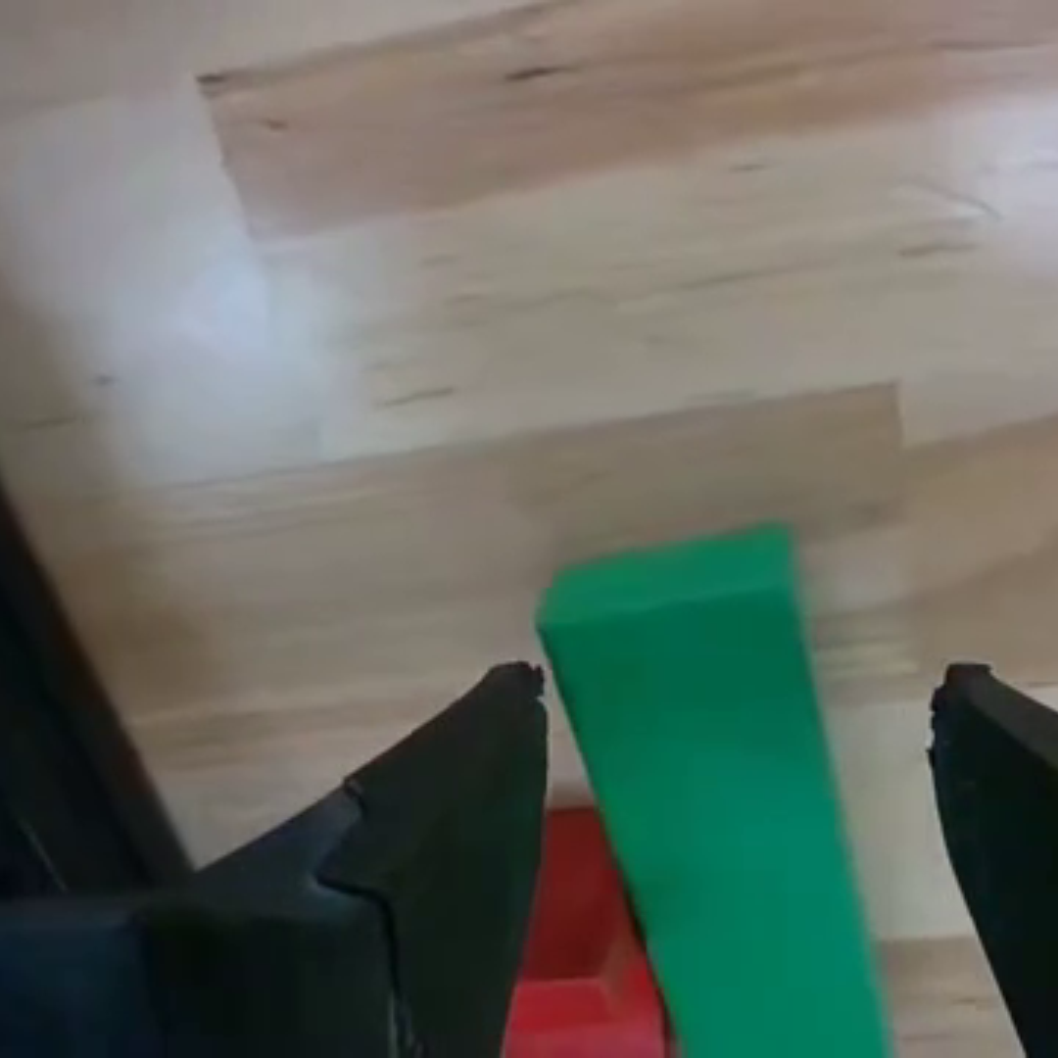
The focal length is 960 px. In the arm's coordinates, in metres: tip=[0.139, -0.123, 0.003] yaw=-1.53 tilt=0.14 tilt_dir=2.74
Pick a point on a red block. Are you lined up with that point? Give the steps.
Red block: at (580, 938)
Spot straight below the gripper: (742, 698)
Offset right in the image ≈ -0.019 m
Offset up in the image ≈ -0.031 m
Image right, in the arm's axes = (cos(yaw), sin(yaw)) = (cos(-1.53), sin(-1.53)) = (0.041, -0.999)
Image up, in the arm's axes = (-sin(yaw), cos(yaw)) = (0.999, 0.041)
Move = offset right × image right + offset up × image up = -0.019 × (0.041, -0.999) + (-0.031) × (0.999, 0.041) = (-0.032, 0.018) m
Goal = tip + move = (0.139, -0.123) + (-0.032, 0.018) = (0.107, -0.105) m
Distance to move = √((-0.032)² + 0.018²) = 0.037 m
Lined up (within 0.02 m)? 0.037 ≥ 0.02, so no
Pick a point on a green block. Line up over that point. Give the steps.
Green block: at (703, 780)
Spot straight below the gripper: (742, 698)
Offset right in the image ≈ -0.004 m
Offset up in the image ≈ -0.012 m
Image right, in the arm's axes = (cos(yaw), sin(yaw)) = (cos(-1.53), sin(-1.53)) = (0.041, -0.999)
Image up, in the arm's axes = (-sin(yaw), cos(yaw)) = (0.999, 0.041)
Move = offset right × image right + offset up × image up = -0.004 × (0.041, -0.999) + (-0.012) × (0.999, 0.041) = (-0.012, 0.004) m
Goal = tip + move = (0.139, -0.123) + (-0.012, 0.004) = (0.127, -0.119) m
Distance to move = √((-0.012)² + 0.004²) = 0.013 m
Lined up before moving (within 0.02 m)? 0.013 < 0.02, so yes
